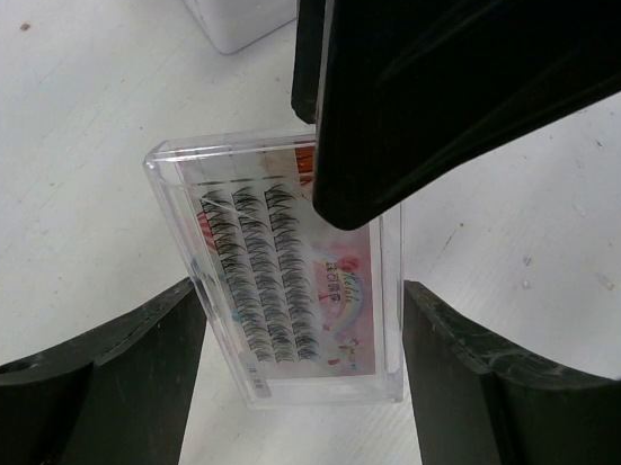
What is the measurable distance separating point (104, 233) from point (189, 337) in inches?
7.29

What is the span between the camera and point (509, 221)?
28.8 cm

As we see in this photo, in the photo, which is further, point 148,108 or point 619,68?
point 148,108

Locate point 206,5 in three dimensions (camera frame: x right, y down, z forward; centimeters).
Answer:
(-6.1, -13.3, 26.1)

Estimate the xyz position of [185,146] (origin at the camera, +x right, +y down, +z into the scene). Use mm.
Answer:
(-30, -21, 108)

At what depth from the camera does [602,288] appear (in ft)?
0.916

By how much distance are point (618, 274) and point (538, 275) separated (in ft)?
0.177

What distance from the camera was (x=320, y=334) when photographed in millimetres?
146

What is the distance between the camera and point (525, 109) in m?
0.079

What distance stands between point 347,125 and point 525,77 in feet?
0.105

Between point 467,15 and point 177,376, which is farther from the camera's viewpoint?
point 177,376

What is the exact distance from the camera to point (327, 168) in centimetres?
8.8

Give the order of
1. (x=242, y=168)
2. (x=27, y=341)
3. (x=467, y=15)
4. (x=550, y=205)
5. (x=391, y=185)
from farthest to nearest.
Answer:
(x=550, y=205), (x=27, y=341), (x=242, y=168), (x=391, y=185), (x=467, y=15)

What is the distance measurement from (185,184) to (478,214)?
8.85 inches

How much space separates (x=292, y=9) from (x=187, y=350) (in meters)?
0.260

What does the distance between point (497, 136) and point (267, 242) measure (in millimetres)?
69

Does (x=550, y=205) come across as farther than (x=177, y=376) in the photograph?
Yes

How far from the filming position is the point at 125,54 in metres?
0.310

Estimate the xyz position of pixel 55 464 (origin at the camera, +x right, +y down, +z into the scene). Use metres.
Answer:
(-0.038, 0.035, 0.066)

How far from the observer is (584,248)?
285mm

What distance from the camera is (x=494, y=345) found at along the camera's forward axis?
8.9 centimetres

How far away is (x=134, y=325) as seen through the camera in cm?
10.1

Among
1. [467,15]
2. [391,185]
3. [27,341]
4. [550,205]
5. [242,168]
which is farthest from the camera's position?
[550,205]
